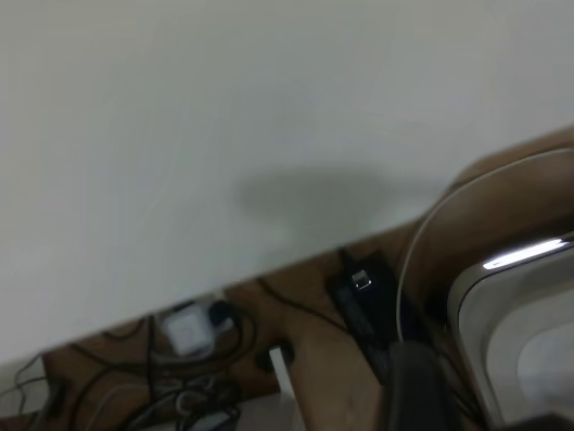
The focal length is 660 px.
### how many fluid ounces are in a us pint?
16 fluid ounces

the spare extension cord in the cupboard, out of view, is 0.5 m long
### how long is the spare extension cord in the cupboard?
0.5 m

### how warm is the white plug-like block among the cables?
can't tell from a photo

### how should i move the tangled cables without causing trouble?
unplug them first, then gently untangle them one at a time without yanking.

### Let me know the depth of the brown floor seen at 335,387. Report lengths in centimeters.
The brown floor seen at 335,387 lies at roughly 129.2 centimeters from the camera.

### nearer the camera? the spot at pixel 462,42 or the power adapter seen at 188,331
Of the spot at pixel 462,42 and the power adapter seen at 188,331, the lower depth value goes to the spot at pixel 462,42.

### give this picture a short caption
messy cables beside a white surface

